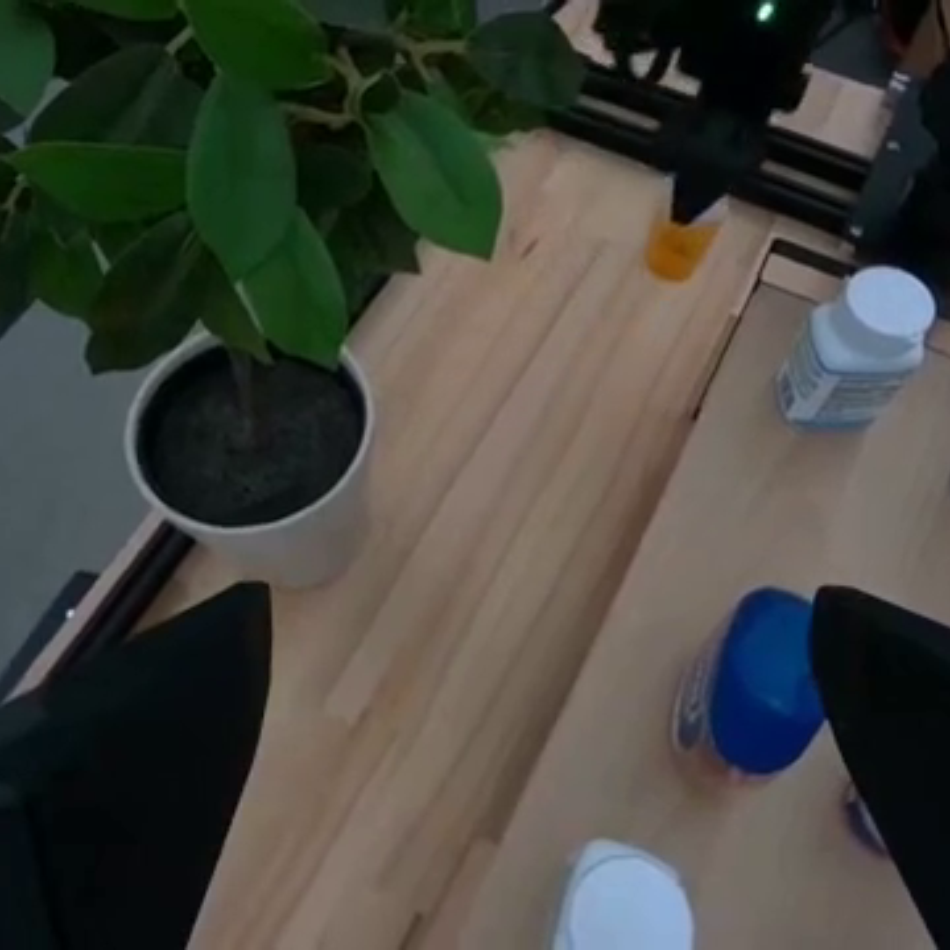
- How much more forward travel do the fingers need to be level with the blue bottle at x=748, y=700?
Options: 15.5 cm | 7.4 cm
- 15.5 cm
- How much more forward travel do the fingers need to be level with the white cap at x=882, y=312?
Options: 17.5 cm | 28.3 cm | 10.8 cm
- 28.3 cm
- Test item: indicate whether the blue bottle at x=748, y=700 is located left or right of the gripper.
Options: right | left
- right
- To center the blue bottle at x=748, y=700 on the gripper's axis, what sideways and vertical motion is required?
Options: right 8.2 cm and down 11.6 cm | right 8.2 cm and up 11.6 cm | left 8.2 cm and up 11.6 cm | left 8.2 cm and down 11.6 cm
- right 8.2 cm and down 11.6 cm
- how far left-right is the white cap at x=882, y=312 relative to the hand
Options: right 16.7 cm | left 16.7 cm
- right 16.7 cm
